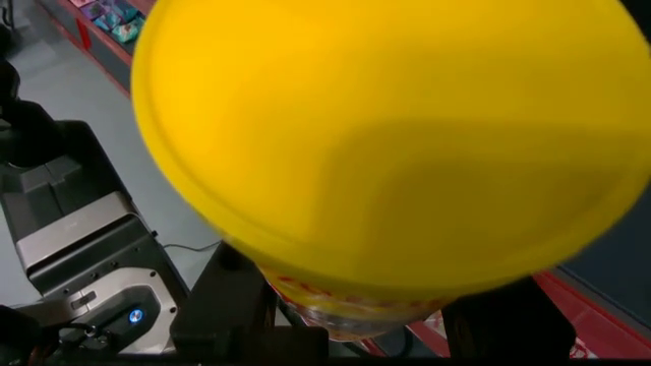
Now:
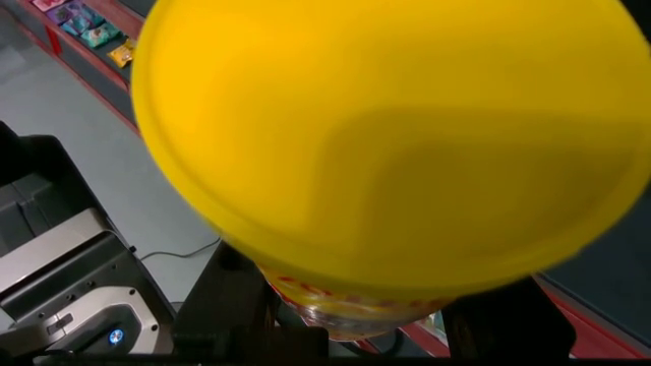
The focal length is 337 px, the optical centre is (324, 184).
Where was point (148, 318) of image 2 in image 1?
[167, 300]
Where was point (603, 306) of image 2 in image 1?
[626, 303]
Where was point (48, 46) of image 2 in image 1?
[78, 40]
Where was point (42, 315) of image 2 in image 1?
[66, 291]
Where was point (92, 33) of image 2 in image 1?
[122, 28]
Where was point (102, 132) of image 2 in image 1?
[125, 125]
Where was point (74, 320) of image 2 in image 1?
[97, 298]
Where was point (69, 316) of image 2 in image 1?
[92, 294]
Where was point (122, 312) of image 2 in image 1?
[142, 293]
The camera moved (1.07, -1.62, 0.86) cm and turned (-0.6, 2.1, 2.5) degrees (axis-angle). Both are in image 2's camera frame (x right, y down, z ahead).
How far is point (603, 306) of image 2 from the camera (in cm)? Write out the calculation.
In image 1: (626, 303)
Lens distortion: small
Corrected for the turn = (626, 303) rotated by (0.6, -2.1, -2.5) degrees = (608, 283)
Disparity in y = 283 − 306 = -23 px
Pixels from centre = 283 − 184 = 99 px
Depth = (focal length × move down − pixels from centre × move ahead) ÷ disparity = (337 × (-1.62) − 99 × 0.86) ÷ (-23) = (-545.94 − 85.14) ÷ (-23) = -631.08 ÷ (-23) = 27.4 cm
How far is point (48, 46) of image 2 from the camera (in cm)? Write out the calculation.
In image 1: (78, 40)
Lens distortion: small
Corrected for the turn = (78, 40) rotated by (0.6, -2.1, -2.5) degrees = (51, 43)
Disparity in x = 51 − 48 = 3 px, too small to triangulate
Estimated depth ≈ 173.6 cm
